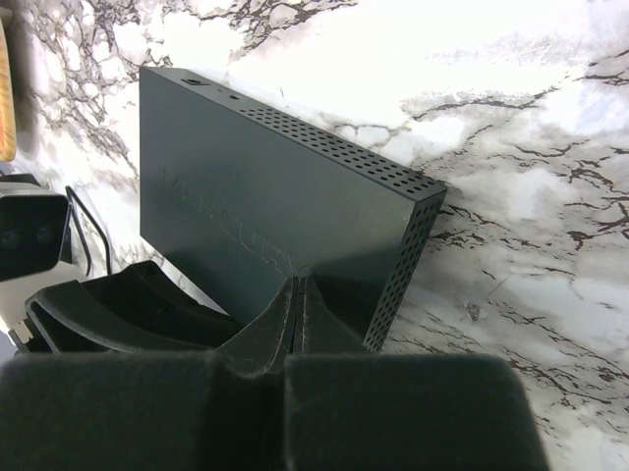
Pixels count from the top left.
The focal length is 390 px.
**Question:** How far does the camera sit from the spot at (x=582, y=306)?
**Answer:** Roughly 11.5cm.

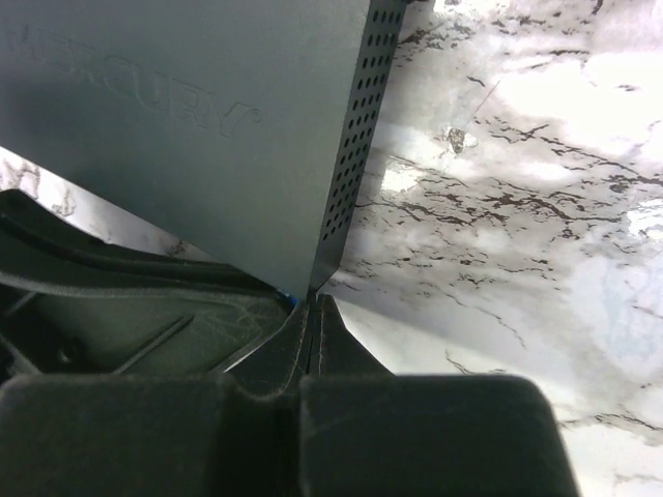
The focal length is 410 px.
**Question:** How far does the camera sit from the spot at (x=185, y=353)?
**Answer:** Roughly 15.1cm.

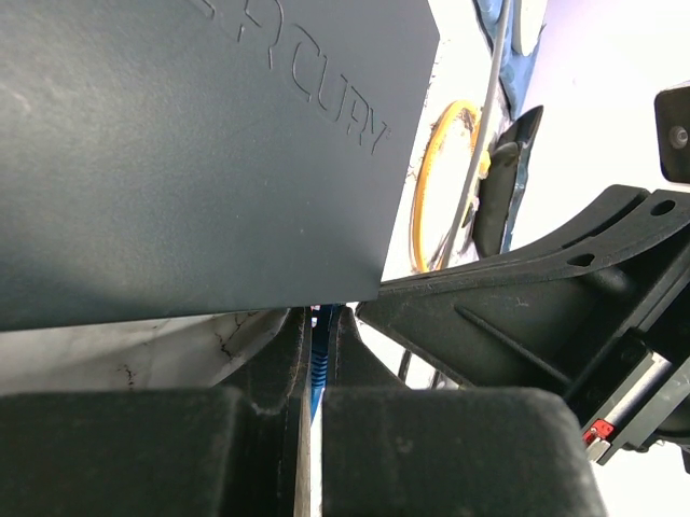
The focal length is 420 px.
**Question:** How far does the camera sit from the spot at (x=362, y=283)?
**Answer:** Roughly 13.9cm.

